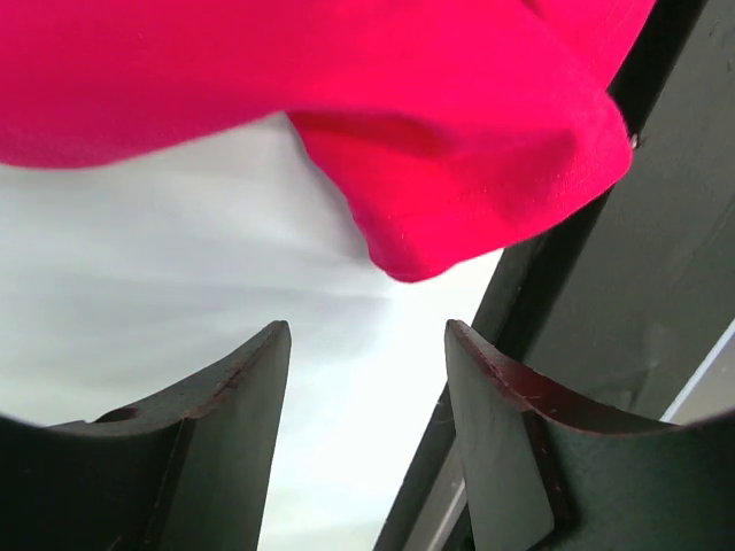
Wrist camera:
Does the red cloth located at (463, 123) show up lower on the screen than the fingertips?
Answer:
no
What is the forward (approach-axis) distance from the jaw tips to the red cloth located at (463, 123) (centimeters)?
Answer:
about 3.6 centimeters
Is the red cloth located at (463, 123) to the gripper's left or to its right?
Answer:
right
